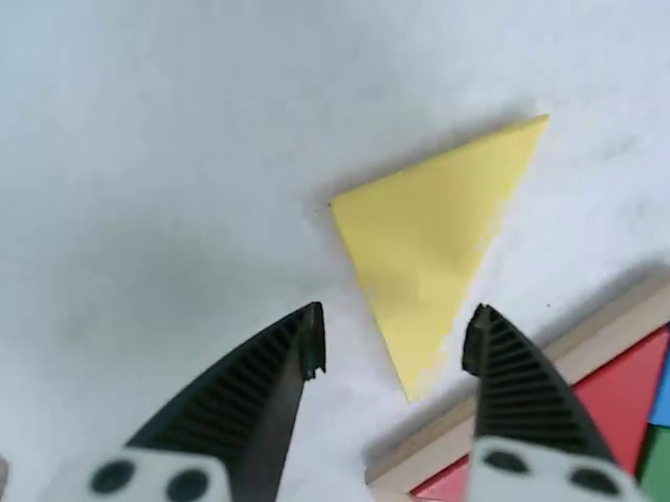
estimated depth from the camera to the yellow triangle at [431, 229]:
5.9 inches
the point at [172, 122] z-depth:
6.0 inches
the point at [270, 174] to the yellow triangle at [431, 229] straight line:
2.2 inches
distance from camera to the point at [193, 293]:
6.3 inches
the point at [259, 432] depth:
3.5 inches
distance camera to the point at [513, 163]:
5.8 inches
